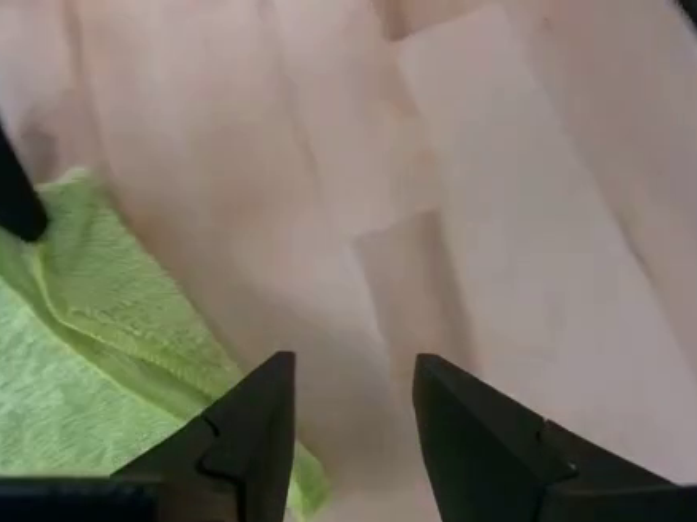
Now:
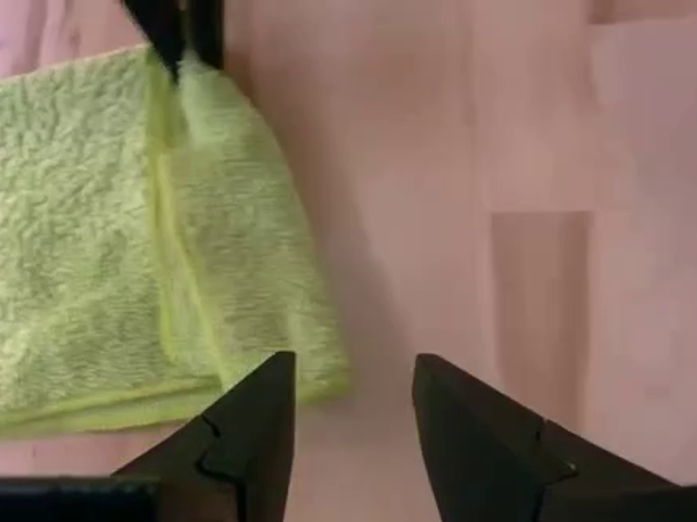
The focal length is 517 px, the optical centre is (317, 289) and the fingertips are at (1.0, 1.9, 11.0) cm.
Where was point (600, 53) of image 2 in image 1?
[407, 66]
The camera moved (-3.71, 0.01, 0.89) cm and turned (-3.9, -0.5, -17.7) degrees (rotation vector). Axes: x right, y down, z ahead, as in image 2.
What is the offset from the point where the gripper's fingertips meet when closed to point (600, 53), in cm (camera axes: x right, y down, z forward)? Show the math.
Match in image 1: (407, 66)
Lens distortion: small
With the camera's turn undone = (407, 66) rotated by (3.9, 0.5, 17.7) degrees = (486, 63)
Disparity in x = 486 - 600 = -114 px
Pixels from centre = 486 - 317 = 169 px
Depth = (focal length × move right - pixels from centre × move ahead) / disparity = (517 × (-3.71) - 169 × 0.89) / (-114) = (-1918.07 - 150.41) / (-114) = -2068.48 / (-114) = 18.1 cm
Right of the camera ≈ 10.0 cm
Down from the camera ≈ -8.4 cm
Offset = (right, down, depth) - fingertips = (10.0, -8.4, 18.1) - (1.0, 1.9, 11.0) = (9.0, -10.3, 7.1) cm
Would closing now pinch that exact spot? no
